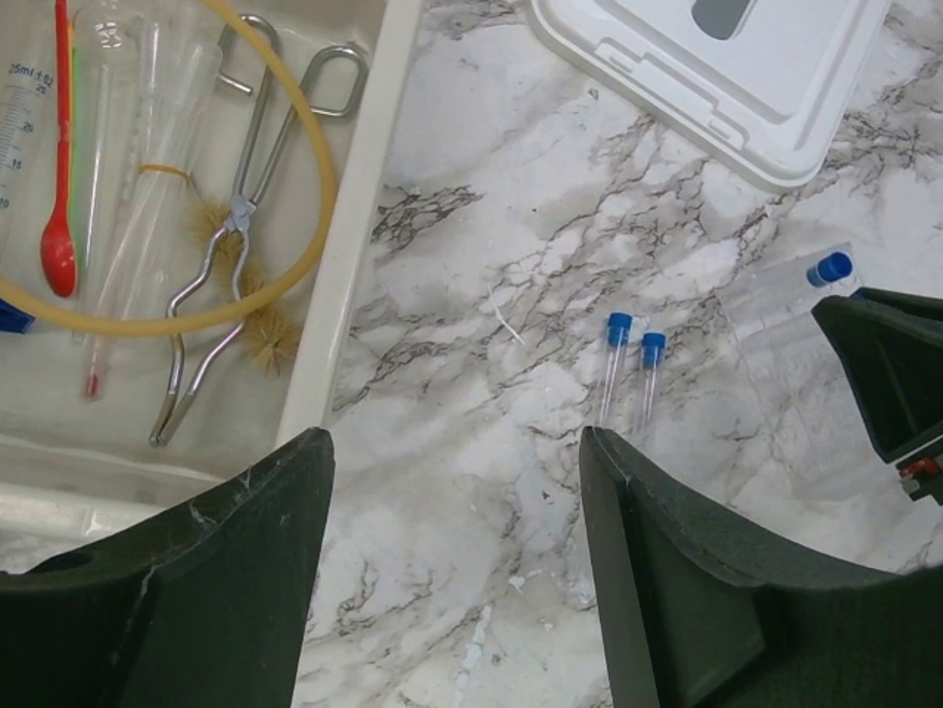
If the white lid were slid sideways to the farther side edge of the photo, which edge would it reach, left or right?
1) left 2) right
1) left

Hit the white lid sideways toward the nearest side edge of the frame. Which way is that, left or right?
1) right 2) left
1) right

